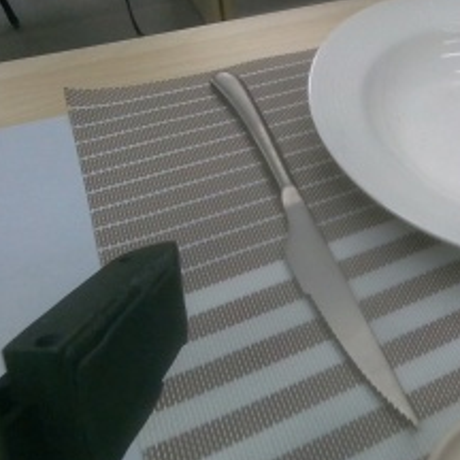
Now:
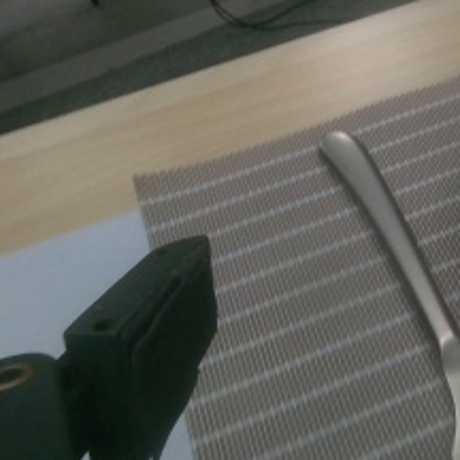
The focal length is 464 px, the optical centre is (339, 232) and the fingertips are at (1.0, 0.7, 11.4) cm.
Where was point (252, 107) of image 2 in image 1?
[163, 65]
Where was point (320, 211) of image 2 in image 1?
[208, 121]
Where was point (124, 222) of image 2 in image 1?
[53, 122]
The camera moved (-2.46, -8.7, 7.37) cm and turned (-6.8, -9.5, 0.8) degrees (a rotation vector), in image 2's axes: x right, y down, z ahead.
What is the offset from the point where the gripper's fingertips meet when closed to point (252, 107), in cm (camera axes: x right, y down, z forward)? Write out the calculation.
Match in image 1: (163, 65)
Lens distortion: small
With the camera's turn undone = (163, 65) rotated by (6.8, 9.5, -0.8) degrees = (237, 12)
Shift in y = 12 - 107 = -95 px
Pixels from centre = 12 - 232 = -220 px
Depth = (focal length * move down - pixels from centre * move ahead) / shift = (464 * (-8.7) - (-220) * 7.37) / (-95) = (-4036.8 - (-1621.4)) / (-95) = -2415.4 / (-95) = 25.4 cm
Right of the camera = (x - centre x) * depth / focal length = (252 - 339) * 25.4 / 464 = -4.8 cm
Down from the camera = (y - centre y) * depth / focal length = (107 - 232) * 25.4 / 464 = -6.8 cm
From the fingertips = (right, down, depth) - fingertips = (-4.8, -6.8, 25.4) - (1.0, 0.7, 11.4) = (-5.8, -7.5, 14.0) cm
Between the fingers? no
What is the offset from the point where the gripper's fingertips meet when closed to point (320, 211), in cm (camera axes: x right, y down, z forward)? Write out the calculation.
Match in image 1: (208, 121)
Lens distortion: small
With the camera's turn undone = (208, 121) rotated by (6.8, 9.5, -0.8) degrees = (283, 67)
Shift in y = 67 - 211 = -144 px
Pixels from centre = 67 - 232 = -165 px
Depth = (focal length * move down - pixels from centre * move ahead) / shift = (464 * (-8.7) - (-165) * 7.37) / (-144) = (-4036.8 - (-1216.05)) / (-144) = -2820.75 / (-144) = 19.6 cm
Right of the camera = (x - centre x) * depth / focal length = (320 - 339) * 19.6 / 464 = -0.8 cm
Down from the camera = (y - centre y) * depth / focal length = (211 - 232) * 19.6 / 464 = -0.9 cm
From the fingertips = (right, down, depth) - fingertips = (-0.8, -0.9, 19.6) - (1.0, 0.7, 11.4) = (-1.8, -1.6, 8.2) cm
Between the fingers? no
